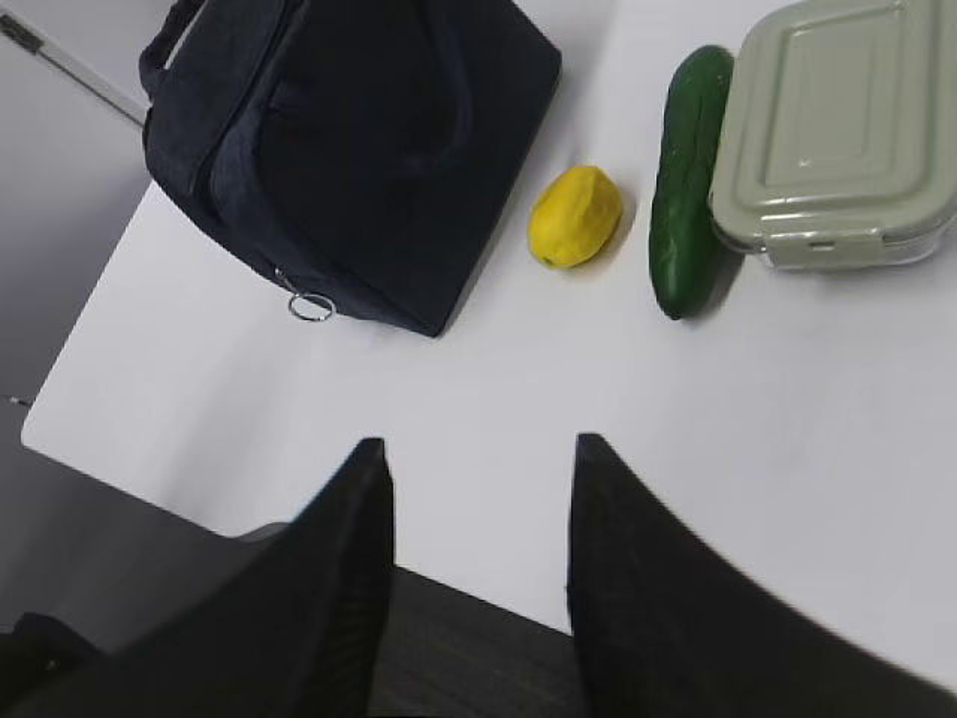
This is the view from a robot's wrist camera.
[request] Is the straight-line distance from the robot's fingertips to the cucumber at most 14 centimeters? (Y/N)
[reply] N.
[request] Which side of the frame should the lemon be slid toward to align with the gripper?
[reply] left
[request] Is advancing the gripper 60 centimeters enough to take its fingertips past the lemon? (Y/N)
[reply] Y.
